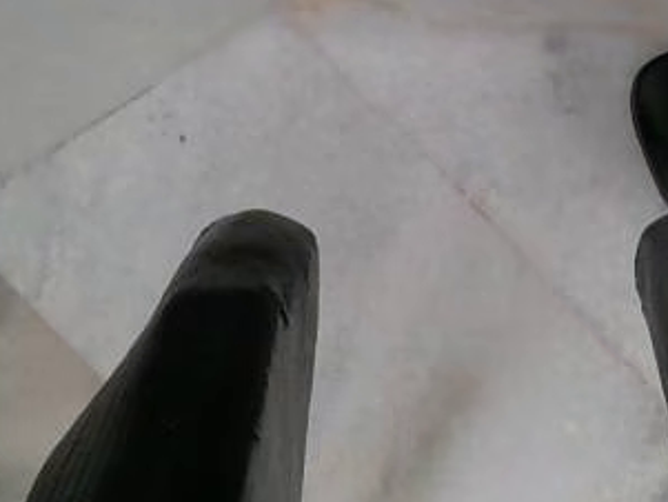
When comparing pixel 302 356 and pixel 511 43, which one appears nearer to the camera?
pixel 302 356

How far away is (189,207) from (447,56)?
0.222m

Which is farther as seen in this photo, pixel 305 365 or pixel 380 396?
pixel 380 396

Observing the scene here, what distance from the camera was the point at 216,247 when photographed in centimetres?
8.7

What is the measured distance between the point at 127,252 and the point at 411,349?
22.9cm

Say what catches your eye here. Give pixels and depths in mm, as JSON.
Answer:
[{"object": "pale marble floor", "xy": [367, 58], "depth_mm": 634}]

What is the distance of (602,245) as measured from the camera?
0.617m

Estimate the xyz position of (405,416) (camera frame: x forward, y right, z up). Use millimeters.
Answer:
(678, 55, -124)

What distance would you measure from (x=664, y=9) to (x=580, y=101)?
8.3 centimetres

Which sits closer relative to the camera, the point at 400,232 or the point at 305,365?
the point at 305,365

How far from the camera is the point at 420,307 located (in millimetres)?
659

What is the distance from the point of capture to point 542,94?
0.610m

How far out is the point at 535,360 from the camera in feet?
2.110

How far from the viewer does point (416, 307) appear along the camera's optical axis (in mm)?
660

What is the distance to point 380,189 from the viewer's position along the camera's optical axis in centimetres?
65.0

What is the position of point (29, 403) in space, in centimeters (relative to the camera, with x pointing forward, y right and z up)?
(75.2, -24.0, -12.1)

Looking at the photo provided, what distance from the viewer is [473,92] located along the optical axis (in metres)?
0.621

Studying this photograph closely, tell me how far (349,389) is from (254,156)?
0.188 metres
